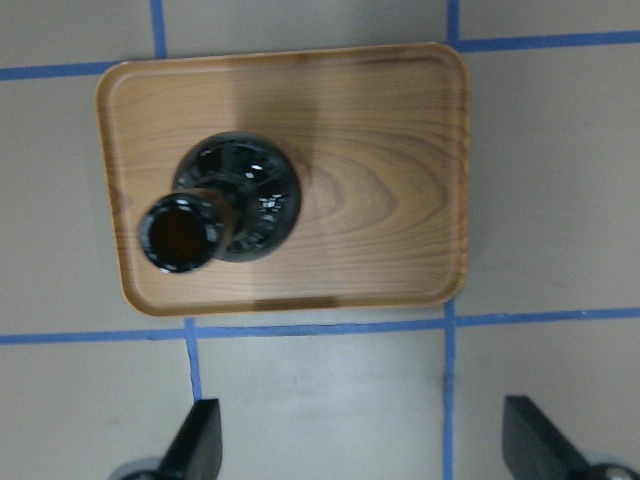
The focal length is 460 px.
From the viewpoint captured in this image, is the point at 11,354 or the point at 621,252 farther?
the point at 11,354

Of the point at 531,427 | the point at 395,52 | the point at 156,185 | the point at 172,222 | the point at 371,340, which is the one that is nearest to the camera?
the point at 531,427

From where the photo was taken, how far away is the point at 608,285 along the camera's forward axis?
1.391 feet

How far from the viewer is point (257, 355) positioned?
17.45 inches

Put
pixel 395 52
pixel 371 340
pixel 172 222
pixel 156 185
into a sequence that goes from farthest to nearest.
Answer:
pixel 371 340, pixel 156 185, pixel 395 52, pixel 172 222

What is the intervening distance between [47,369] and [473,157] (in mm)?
450

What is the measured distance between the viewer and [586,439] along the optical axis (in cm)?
45.6

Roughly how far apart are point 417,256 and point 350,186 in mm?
88

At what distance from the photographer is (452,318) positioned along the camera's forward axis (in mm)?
432

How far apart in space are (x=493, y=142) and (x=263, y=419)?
338 mm

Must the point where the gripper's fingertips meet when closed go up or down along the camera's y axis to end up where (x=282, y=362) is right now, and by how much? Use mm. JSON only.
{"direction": "down", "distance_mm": 60}

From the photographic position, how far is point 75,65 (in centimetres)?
39.2

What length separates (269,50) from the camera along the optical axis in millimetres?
387

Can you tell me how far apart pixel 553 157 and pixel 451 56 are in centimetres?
12.5

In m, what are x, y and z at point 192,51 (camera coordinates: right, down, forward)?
(-0.111, -0.158, 0.388)

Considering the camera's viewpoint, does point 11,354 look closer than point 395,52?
No

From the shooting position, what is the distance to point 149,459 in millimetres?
470

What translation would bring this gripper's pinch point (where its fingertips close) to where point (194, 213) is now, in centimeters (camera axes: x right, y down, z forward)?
(-7.4, -7.1, 6.3)

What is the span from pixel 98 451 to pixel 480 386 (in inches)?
15.28

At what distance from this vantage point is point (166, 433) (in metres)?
0.463

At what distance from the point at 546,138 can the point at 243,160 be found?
26.5 centimetres

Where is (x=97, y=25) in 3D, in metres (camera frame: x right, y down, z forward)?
(-0.190, -0.179, 0.385)

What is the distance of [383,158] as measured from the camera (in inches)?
15.74

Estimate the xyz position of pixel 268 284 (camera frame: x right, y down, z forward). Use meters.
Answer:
(-0.051, 0.042, 0.425)

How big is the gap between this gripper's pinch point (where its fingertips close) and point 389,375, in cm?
29.8

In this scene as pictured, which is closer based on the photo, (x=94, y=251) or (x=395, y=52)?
(x=395, y=52)

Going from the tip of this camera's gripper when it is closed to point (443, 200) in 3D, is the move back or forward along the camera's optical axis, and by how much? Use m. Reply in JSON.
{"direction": "forward", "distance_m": 0.246}
